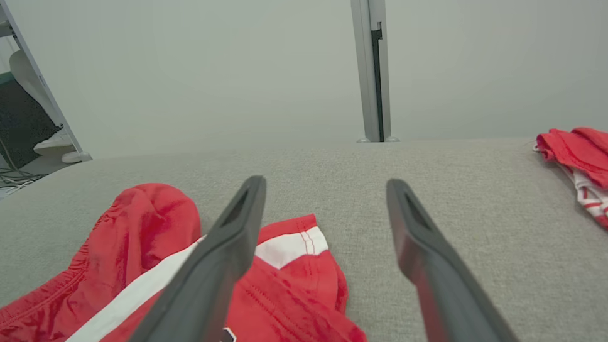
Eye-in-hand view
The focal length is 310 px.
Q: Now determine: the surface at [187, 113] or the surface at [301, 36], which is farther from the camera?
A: The surface at [187, 113]
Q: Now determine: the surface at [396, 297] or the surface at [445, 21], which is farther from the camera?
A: The surface at [445, 21]
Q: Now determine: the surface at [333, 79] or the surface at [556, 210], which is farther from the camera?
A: The surface at [333, 79]
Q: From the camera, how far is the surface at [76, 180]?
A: 21.3 inches
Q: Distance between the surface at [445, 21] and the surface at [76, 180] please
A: 29.0 inches
